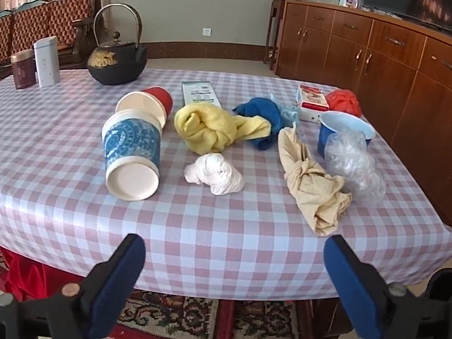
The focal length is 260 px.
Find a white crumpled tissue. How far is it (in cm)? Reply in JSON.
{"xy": [216, 174], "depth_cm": 25.3}
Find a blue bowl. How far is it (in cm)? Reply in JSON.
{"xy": [343, 130], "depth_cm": 28.4}
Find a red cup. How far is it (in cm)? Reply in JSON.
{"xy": [156, 101], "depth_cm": 32.1}
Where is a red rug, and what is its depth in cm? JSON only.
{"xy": [197, 326], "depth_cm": 44.5}
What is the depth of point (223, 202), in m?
0.261
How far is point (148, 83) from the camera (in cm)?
54.5
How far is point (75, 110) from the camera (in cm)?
40.8
